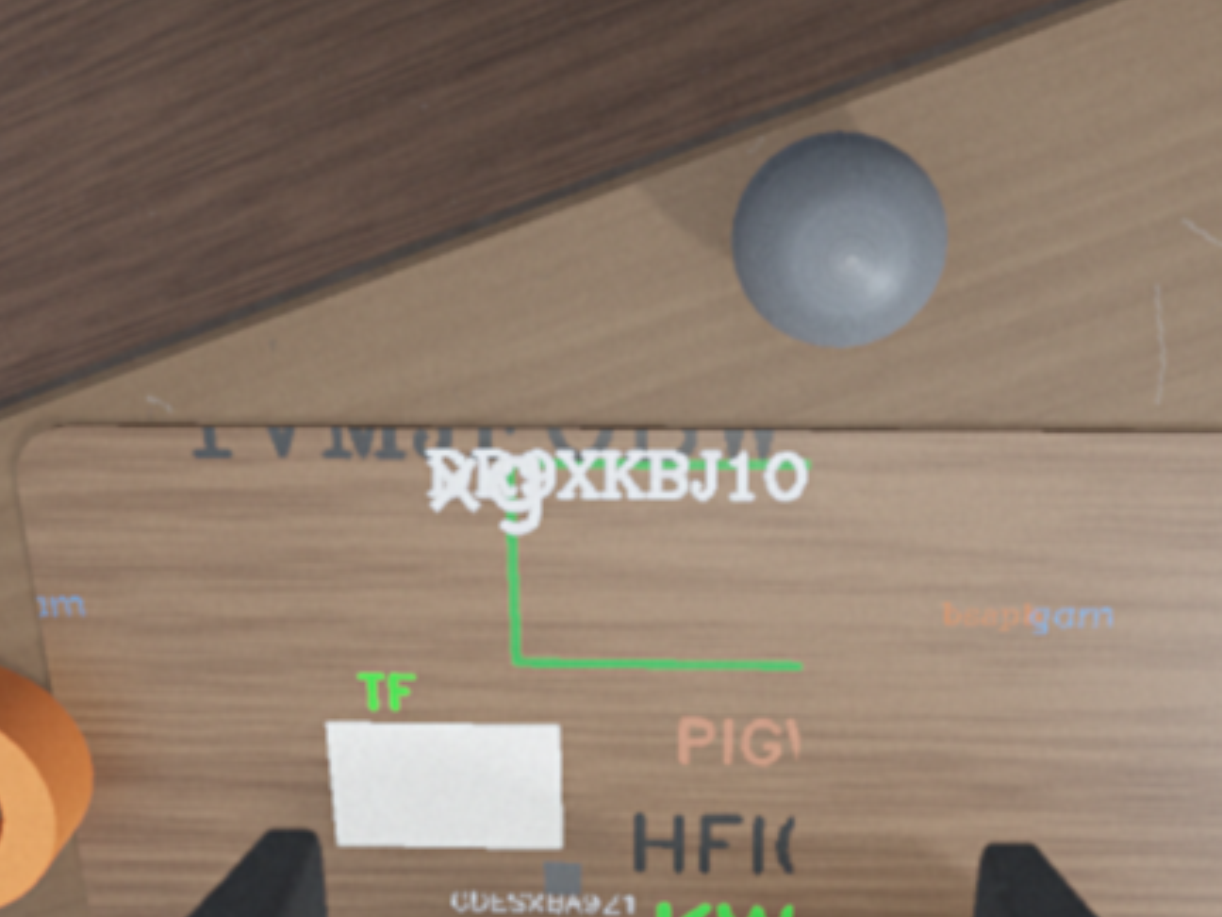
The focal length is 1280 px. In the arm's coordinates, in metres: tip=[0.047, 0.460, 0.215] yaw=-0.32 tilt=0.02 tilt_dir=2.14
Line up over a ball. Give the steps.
Ball: pixel (838, 239)
Going straight down, the gripper lands at: (663, 406)
Gap right in the picture ≈ 0.030 m
Gap up in the picture ≈ 0.043 m
Picture right, in the arm's axes = (cos(yaw), sin(yaw)) = (cos(-0.32), sin(-0.32)) = (0.949, -0.315)
Picture up, in the arm's axes = (-sin(yaw), cos(yaw)) = (0.315, 0.949)
Move = gap right × picture right + gap up × picture up = 0.030 × (0.949, -0.315) + 0.043 × (0.315, 0.949) = (0.042, 0.031) m
Goal = tip + move = (0.047, 0.460) + (0.042, 0.031) = (0.089, 0.491) m
Distance to move = √(0.042² + 0.031²) = 0.052 m
Lined up already (within 0.02 m)? 0.052 ≥ 0.02, so no
